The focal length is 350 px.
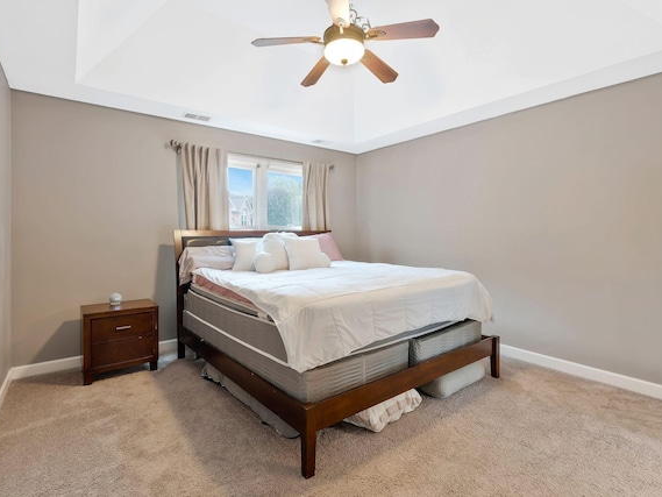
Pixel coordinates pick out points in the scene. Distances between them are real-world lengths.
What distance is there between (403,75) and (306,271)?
2.25 metres

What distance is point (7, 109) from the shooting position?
2.74 m

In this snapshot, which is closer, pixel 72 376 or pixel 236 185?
pixel 72 376

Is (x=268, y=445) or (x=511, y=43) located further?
(x=511, y=43)

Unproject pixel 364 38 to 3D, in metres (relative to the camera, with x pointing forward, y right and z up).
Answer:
(2.16, 0.21, 1.29)

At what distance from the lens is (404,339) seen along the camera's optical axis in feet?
7.68

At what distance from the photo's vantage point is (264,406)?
7.00 ft

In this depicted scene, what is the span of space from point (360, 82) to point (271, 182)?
1.60 meters

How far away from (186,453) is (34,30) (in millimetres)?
2741

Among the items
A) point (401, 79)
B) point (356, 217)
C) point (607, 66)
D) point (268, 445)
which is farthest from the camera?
point (356, 217)

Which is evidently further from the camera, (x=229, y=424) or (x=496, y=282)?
(x=496, y=282)

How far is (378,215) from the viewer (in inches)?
195

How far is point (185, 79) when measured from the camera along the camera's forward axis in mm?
3205

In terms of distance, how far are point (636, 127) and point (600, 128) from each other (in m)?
0.23

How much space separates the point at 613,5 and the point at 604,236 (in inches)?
66.2

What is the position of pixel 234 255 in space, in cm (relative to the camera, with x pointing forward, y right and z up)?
(350, -98, -7)

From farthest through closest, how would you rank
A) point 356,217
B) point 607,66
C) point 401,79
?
point 356,217, point 401,79, point 607,66

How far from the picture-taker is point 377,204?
496 cm

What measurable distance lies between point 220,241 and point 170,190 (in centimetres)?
74

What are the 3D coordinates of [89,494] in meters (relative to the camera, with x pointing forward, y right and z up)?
(1.59, -1.12, -1.14)

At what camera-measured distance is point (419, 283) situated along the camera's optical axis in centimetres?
248

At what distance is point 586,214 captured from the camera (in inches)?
119

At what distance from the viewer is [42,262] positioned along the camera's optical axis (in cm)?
299
